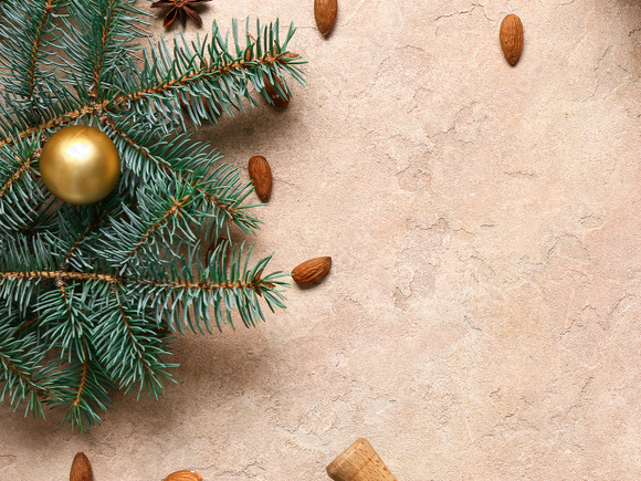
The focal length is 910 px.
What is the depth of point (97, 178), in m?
0.426
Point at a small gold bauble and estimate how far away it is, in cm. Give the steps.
Pixel: (80, 165)
Edges: (43, 146), (115, 183)
Apparent size = √((115 - 43)² + (183 - 146)²) = 81 px
Actual size ≈ 3.7 cm
Depth = focal length · actual size / apparent size = 910 · 3.7 / 81 = 41.6 cm
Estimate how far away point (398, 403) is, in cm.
49.5
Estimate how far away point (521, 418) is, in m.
0.495
